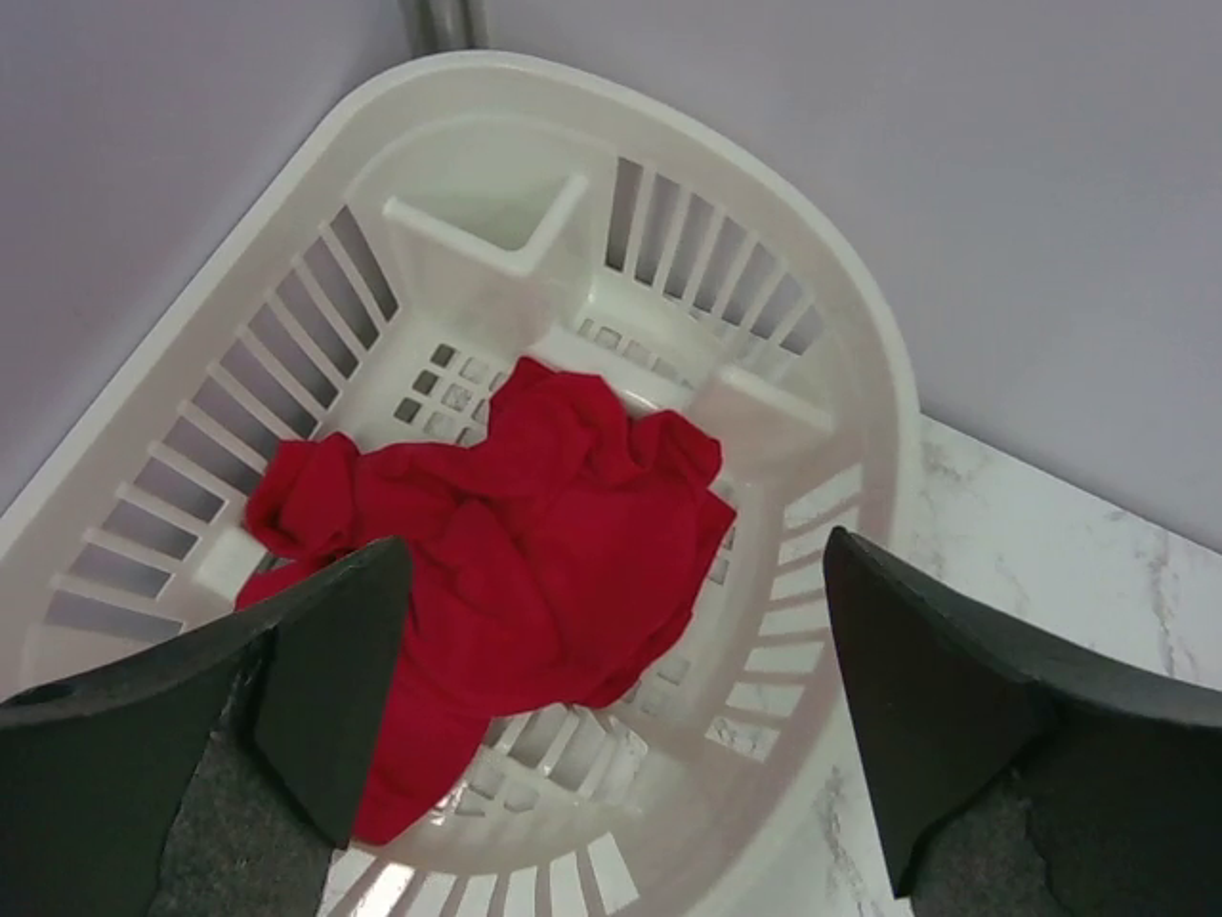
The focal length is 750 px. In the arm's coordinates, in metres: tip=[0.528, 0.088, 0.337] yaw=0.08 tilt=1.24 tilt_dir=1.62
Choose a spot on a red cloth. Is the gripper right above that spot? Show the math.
Red cloth: at (562, 535)
Spot straight below the gripper: (577, 675)
Error right in the image: about -0.010 m
Error up in the image: about 0.080 m
Image right, in the arm's axes = (cos(yaw), sin(yaw)) = (cos(0.08), sin(0.08)) = (0.997, 0.080)
Image up, in the arm's axes = (-sin(yaw), cos(yaw)) = (-0.080, 0.997)
Move = error right * image right + error up * image up = -0.010 * (0.997, 0.080) + 0.080 * (-0.080, 0.997) = (-0.016, 0.079) m
Goal = tip + move = (0.528, 0.088) + (-0.016, 0.079) = (0.512, 0.167) m
Distance to move = sqrt((-0.016)^2 + 0.079^2) = 0.081 m
Lined up (within 0.02 m)? 0.081 >= 0.02, so no
